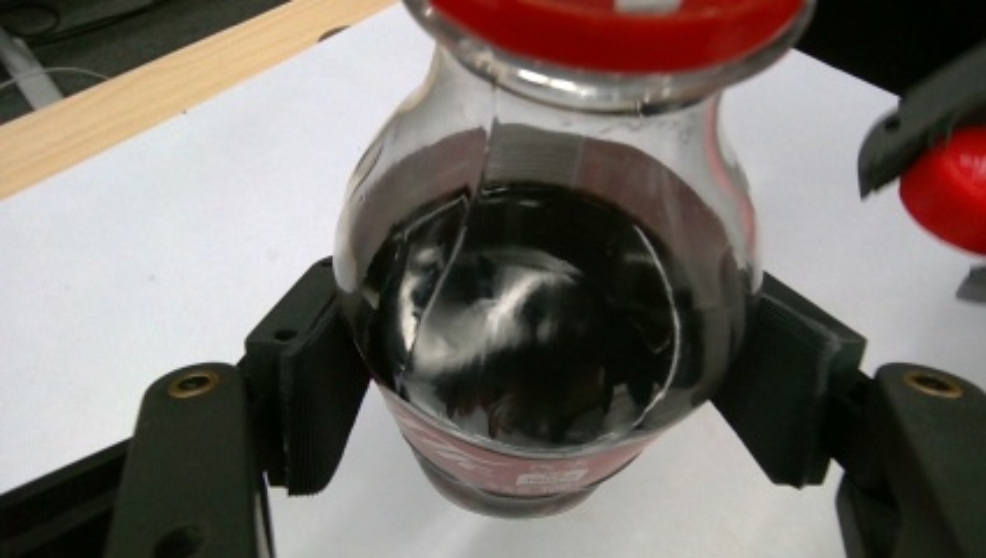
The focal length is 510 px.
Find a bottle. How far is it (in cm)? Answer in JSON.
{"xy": [549, 273], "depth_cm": 6.6}
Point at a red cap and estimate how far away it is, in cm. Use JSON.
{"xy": [942, 184], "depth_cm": 10.8}
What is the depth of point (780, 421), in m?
0.084
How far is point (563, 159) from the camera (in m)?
0.062
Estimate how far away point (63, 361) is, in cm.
24.6
